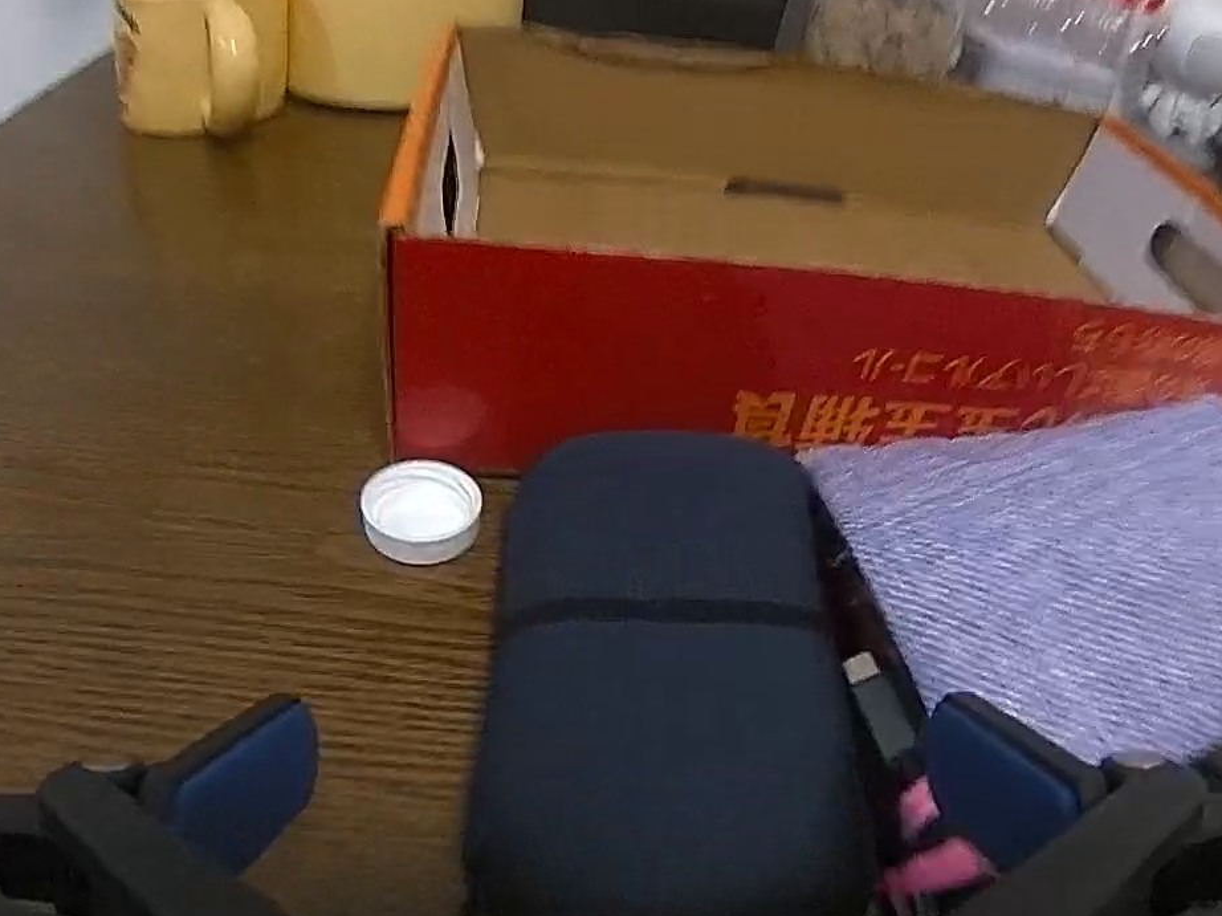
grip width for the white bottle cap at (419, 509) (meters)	0.029
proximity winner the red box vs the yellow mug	red box
